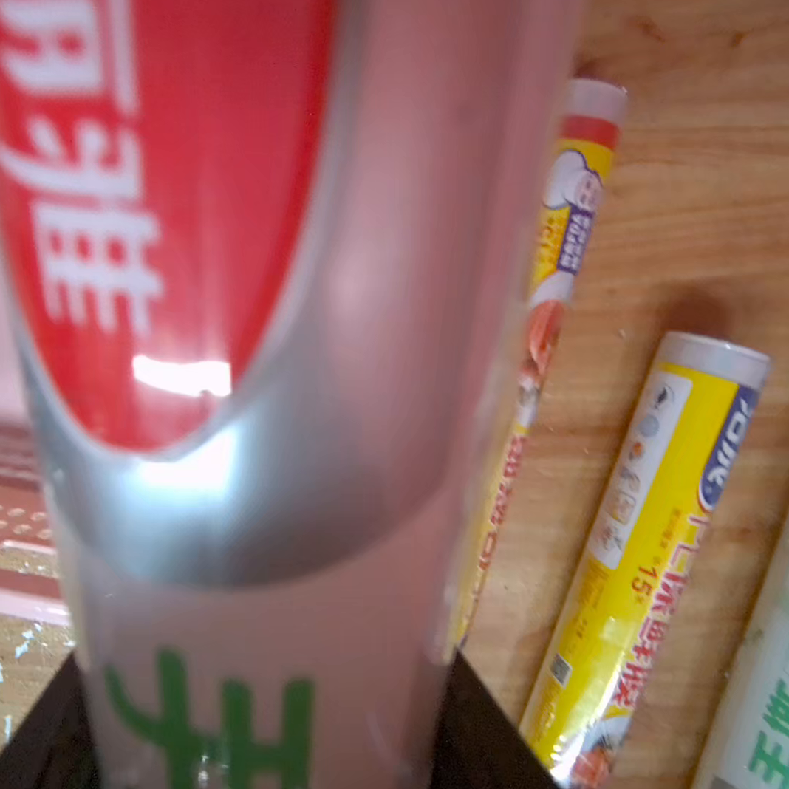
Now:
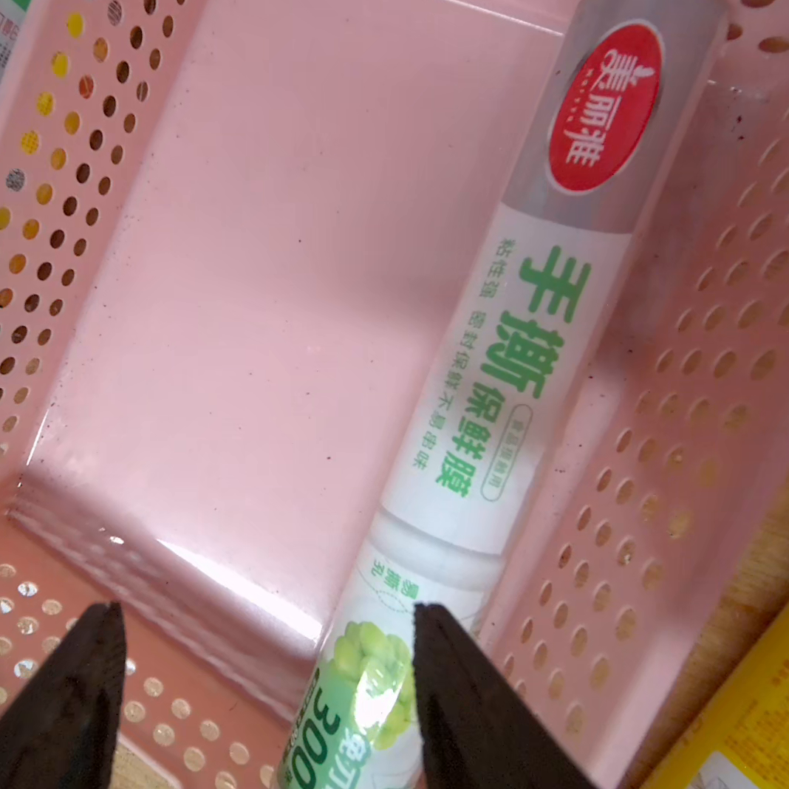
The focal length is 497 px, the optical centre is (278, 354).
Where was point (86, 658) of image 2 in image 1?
on the gripper
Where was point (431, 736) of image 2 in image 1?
on the gripper
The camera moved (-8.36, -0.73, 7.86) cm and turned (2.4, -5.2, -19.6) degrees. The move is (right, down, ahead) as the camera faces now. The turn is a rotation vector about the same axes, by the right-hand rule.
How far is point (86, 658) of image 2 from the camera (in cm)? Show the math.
Match in image 1: it moves with the camera, so can't triangulate
Estimated depth ≈ 7.9 cm
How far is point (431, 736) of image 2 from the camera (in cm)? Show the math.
Match in image 1: it moves with the camera, so can't triangulate
Estimated depth ≈ 8.8 cm
